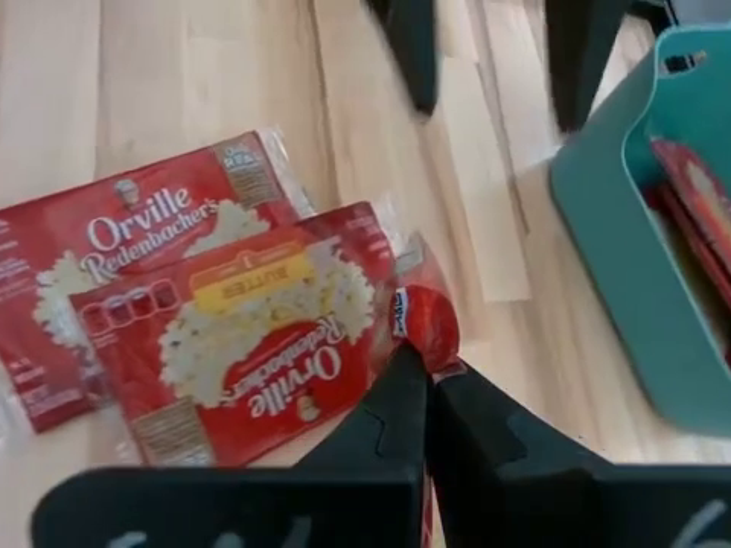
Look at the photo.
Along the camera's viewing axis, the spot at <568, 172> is 363 mm out.
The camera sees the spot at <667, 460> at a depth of 343 mm.
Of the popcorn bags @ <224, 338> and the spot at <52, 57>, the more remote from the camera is the spot at <52, 57>.
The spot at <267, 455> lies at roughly 254 mm from the camera.
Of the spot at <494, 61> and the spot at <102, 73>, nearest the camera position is the spot at <102, 73>.
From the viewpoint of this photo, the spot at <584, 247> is 367 mm away.
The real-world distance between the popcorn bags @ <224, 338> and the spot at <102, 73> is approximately 176 mm.
